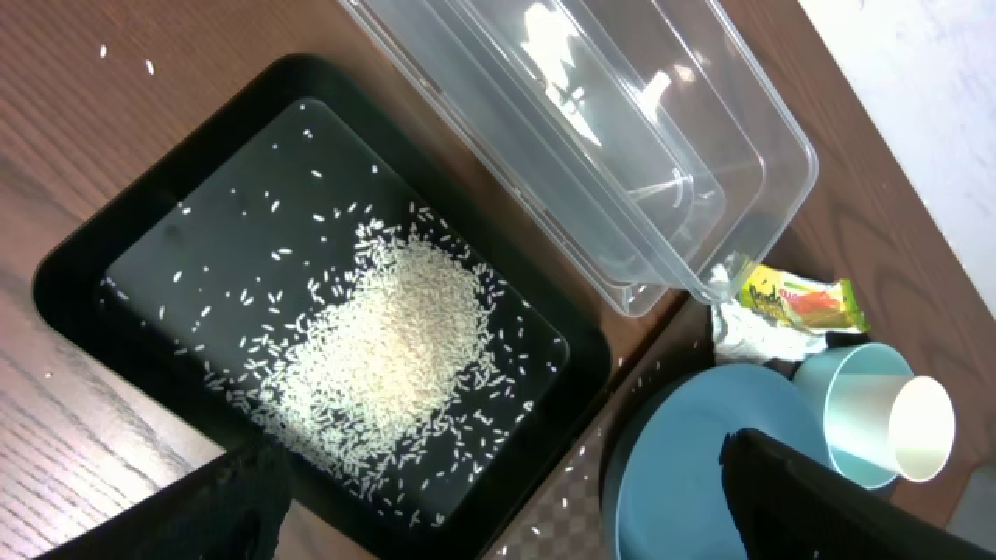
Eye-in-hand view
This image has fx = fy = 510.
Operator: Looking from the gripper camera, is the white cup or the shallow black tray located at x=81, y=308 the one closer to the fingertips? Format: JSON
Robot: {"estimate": "shallow black tray"}
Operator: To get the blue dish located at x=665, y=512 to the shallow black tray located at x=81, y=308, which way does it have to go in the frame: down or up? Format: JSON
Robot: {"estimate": "up"}
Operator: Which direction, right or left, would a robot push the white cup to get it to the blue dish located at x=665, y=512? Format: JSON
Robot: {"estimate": "left"}
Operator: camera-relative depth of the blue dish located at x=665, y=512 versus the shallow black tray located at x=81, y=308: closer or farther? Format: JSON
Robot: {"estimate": "farther"}
